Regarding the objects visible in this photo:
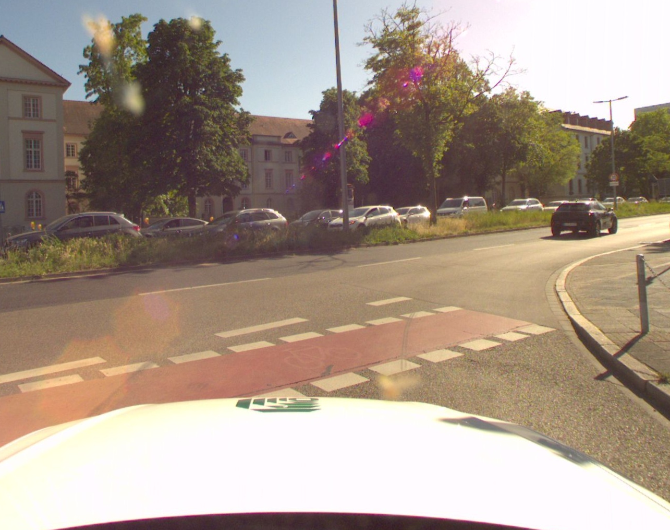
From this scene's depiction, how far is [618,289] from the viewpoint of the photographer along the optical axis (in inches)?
381

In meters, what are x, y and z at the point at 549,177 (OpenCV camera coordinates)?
(29.99, -12.54, 75.82)

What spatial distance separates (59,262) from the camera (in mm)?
11937

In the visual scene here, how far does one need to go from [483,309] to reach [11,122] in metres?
40.0

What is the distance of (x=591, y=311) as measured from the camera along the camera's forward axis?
788cm

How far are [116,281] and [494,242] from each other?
47.7 feet

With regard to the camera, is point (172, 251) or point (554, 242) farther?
point (554, 242)

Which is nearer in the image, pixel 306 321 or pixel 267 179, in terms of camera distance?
pixel 306 321

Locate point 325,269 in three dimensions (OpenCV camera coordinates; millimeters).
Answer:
(-325, 88, 12939)

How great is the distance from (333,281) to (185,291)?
3.10m

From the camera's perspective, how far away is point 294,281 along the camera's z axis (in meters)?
10.8

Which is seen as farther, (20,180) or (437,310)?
(20,180)

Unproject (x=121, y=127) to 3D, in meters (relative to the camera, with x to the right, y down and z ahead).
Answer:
(-17.23, -10.77, 37.78)

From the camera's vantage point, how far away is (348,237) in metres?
19.4

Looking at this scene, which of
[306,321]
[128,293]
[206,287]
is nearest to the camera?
[306,321]

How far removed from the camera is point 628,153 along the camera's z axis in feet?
251

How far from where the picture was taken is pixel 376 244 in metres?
19.9

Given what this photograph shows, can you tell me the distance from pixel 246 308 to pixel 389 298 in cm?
248

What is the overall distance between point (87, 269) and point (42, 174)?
102ft

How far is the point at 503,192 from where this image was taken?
64.8 meters

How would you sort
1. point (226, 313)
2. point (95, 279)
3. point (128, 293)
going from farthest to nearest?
point (95, 279) → point (128, 293) → point (226, 313)

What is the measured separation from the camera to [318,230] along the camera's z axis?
18.8m

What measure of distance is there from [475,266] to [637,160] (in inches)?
2945
